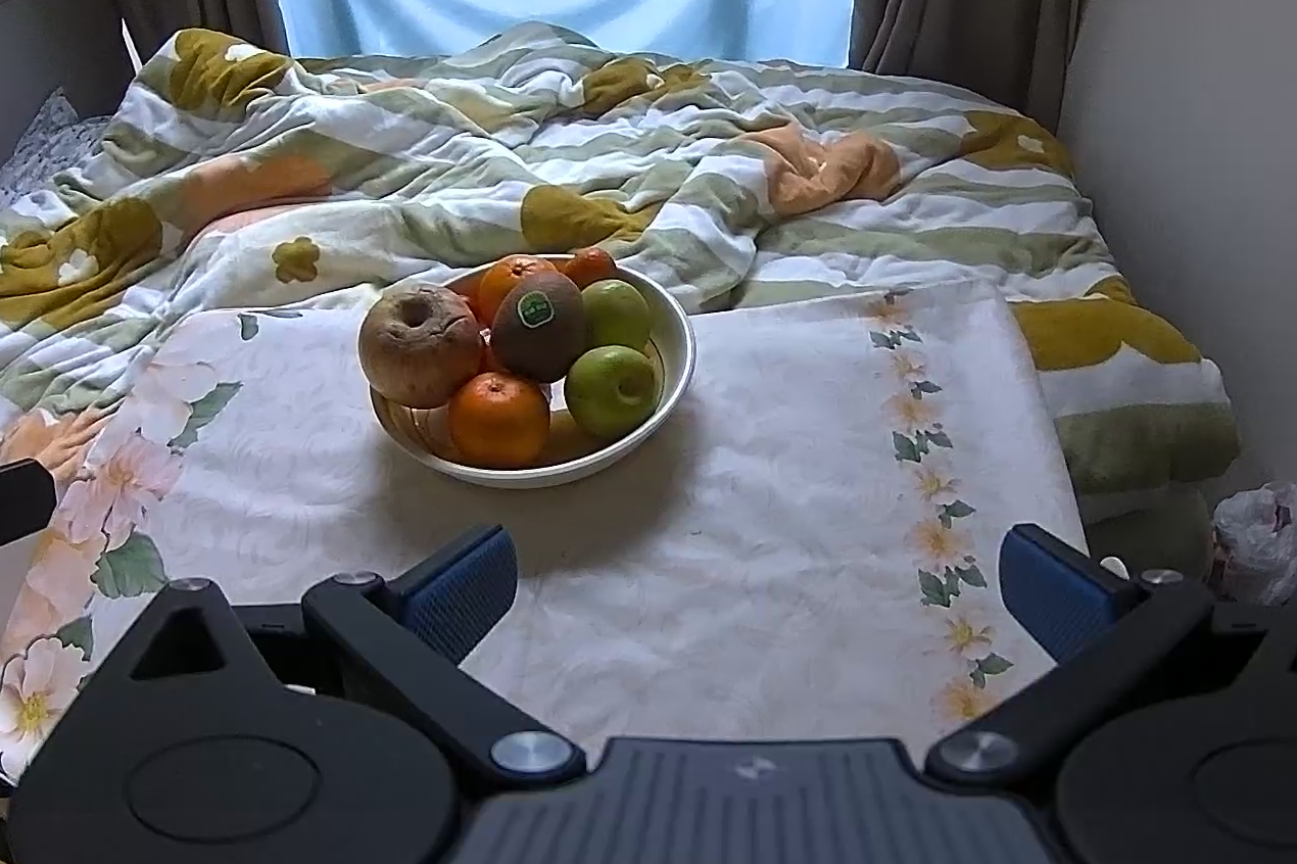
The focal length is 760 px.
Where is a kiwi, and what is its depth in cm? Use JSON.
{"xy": [539, 329], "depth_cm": 40.6}
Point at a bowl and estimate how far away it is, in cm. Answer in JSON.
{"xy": [421, 435], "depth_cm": 40.7}
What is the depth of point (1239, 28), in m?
0.794
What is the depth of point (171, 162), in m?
0.938
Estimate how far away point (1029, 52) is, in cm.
140.8
